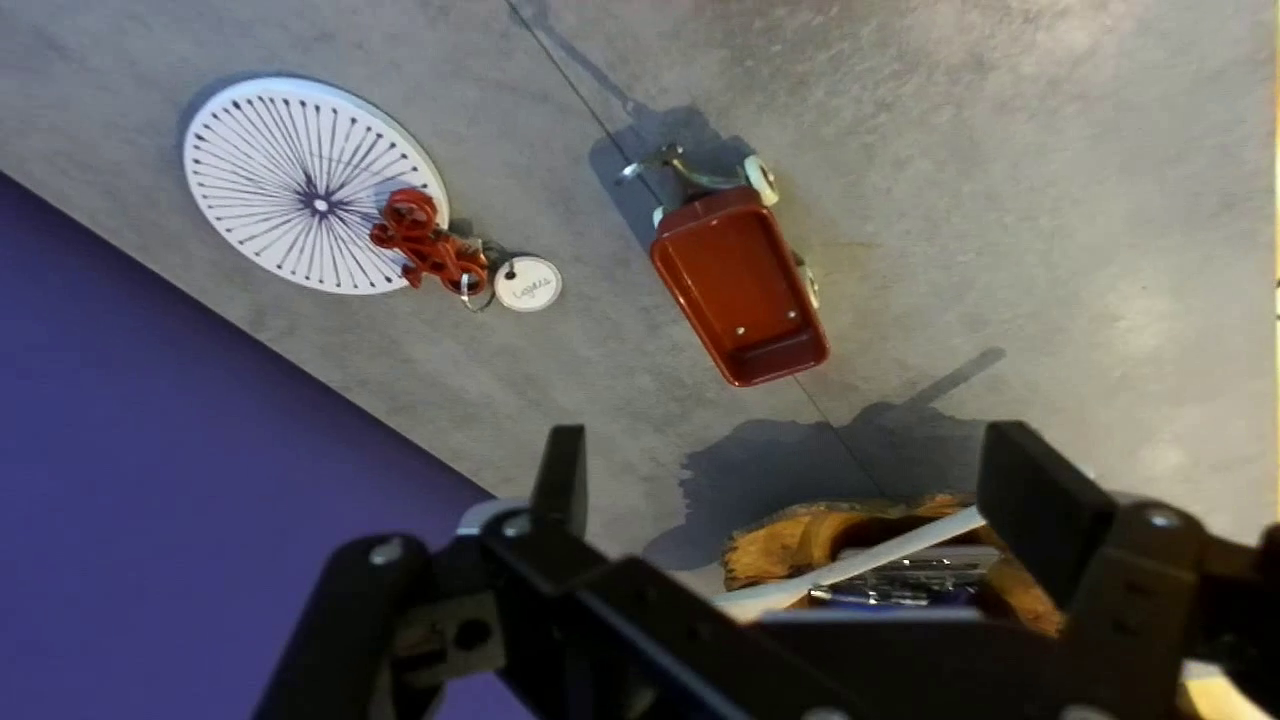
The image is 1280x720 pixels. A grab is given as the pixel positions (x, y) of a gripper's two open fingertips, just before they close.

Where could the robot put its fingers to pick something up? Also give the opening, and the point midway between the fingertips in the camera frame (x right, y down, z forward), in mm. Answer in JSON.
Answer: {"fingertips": [[682, 322], [815, 205]], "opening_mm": 85, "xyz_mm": [44, -42, 326]}

